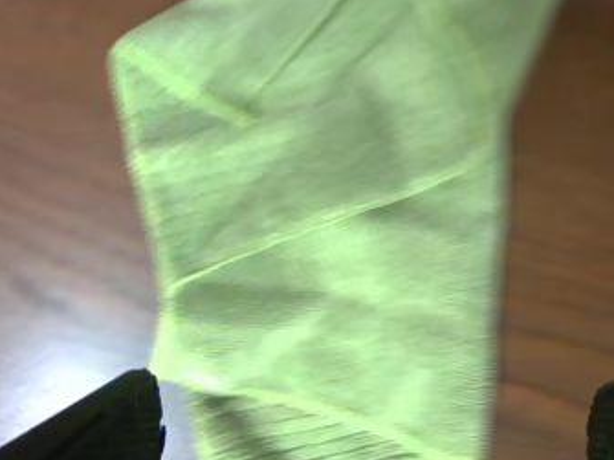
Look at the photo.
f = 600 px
How far forward must the end effector still travel before its fingertips come level with the green cloth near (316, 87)?
Something like 7.8 inches.

Looking at the image, how far left or right of the fingertips is the green cloth?
Just about 1.1 inches left.

up or down, tool frame, gripper line to the green cloth, how far
You need 0.3 inches up.

